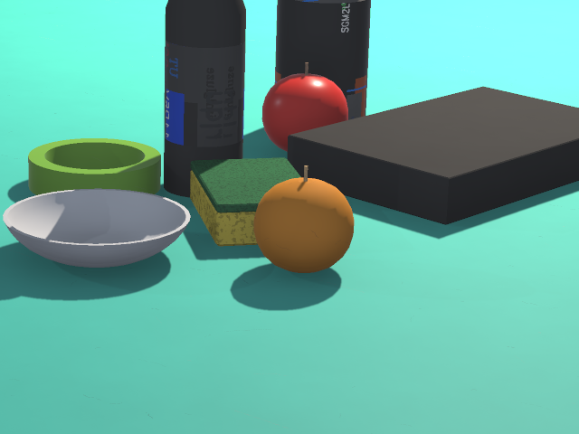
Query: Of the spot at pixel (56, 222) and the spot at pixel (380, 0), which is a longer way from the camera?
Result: the spot at pixel (380, 0)
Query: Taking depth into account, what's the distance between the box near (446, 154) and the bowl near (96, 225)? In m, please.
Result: around 0.28 m
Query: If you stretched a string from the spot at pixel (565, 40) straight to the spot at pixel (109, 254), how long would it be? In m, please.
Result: around 0.92 m
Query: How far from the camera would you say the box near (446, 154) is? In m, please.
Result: around 1.33 m
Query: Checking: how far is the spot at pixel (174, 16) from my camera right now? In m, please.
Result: around 1.30 m
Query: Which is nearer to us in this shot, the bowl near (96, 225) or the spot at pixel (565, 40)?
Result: the bowl near (96, 225)
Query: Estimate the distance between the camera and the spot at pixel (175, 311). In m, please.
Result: around 1.10 m
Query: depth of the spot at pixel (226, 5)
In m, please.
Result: around 1.29 m
